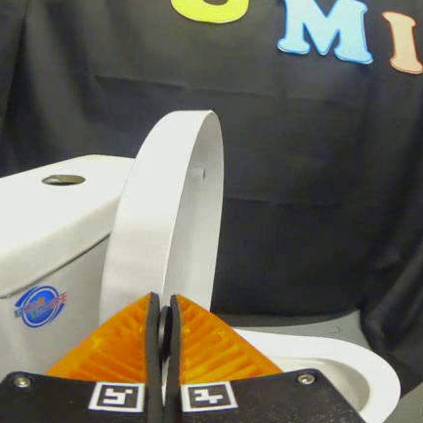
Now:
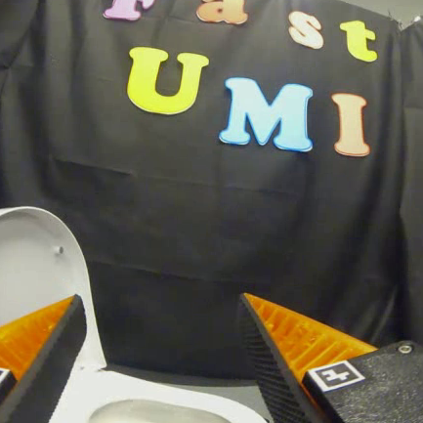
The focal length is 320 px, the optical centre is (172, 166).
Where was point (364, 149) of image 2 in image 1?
[419, 68]
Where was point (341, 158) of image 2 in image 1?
[398, 74]
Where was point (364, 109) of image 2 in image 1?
[414, 30]
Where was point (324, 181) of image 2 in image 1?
[384, 96]
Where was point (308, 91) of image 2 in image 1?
[362, 6]
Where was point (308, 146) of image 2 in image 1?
[368, 58]
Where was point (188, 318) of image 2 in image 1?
[254, 246]
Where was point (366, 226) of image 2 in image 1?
out of view
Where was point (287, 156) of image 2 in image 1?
[348, 68]
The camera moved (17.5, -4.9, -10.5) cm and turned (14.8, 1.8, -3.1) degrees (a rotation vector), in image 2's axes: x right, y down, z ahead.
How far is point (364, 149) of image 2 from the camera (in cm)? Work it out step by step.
Match in image 1: (419, 68)
Lens distortion: too large to triangulate
Depth by eye ≈ 116.2 cm
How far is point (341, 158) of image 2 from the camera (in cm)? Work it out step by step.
Match in image 1: (398, 74)
Lens distortion: too large to triangulate
Depth by eye ≈ 116.3 cm
